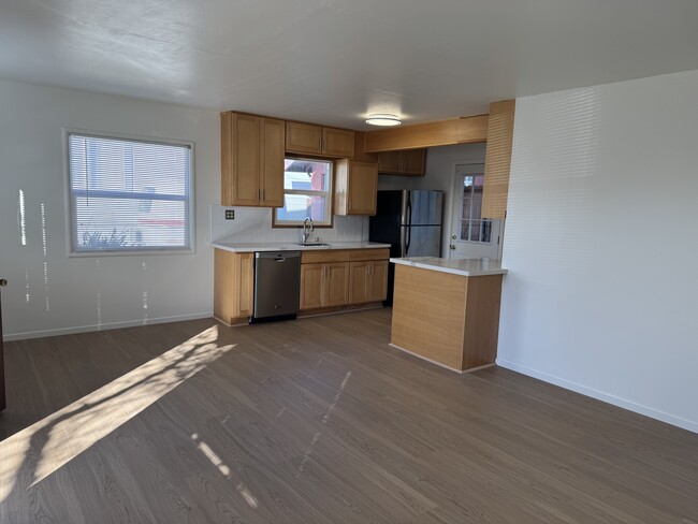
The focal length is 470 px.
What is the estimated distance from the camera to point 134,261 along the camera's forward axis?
4.98 meters

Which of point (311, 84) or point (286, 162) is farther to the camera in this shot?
point (286, 162)

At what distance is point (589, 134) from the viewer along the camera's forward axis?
11.8 feet

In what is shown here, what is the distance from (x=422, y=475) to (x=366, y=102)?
3.29 m

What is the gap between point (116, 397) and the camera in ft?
10.7

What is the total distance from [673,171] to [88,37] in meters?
3.85

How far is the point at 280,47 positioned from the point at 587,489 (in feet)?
10.0

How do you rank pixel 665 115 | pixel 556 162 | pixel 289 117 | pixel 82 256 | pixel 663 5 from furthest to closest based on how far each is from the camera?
pixel 289 117 → pixel 82 256 → pixel 556 162 → pixel 665 115 → pixel 663 5

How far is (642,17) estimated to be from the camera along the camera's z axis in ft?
7.45

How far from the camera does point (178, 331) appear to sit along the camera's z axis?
4953 millimetres

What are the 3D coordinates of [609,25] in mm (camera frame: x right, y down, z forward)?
(1320, -1200, 2387)

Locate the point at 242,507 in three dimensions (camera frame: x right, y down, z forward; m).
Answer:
(-0.49, 1.12, 2.15)

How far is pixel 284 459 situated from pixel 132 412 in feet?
3.78

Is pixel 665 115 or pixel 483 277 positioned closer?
pixel 665 115

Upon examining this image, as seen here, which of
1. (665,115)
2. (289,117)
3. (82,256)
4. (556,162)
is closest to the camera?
(665,115)

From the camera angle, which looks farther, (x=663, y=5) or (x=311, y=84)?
(x=311, y=84)

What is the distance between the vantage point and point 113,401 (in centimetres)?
321

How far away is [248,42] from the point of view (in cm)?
288

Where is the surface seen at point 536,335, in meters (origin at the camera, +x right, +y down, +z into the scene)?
(1.59, 0.62, 3.99)

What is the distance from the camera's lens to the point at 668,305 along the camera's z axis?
319cm

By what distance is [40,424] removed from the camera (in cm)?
284

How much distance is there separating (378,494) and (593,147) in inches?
115

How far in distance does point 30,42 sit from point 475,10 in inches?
109
